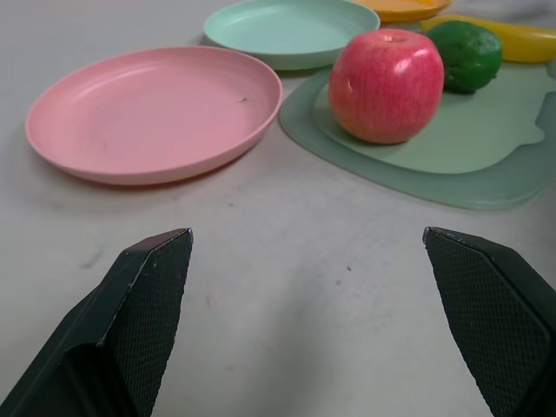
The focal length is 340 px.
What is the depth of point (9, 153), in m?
0.25
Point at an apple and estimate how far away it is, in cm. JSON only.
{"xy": [387, 78], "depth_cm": 20.7}
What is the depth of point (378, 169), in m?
0.23
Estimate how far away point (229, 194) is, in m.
0.22
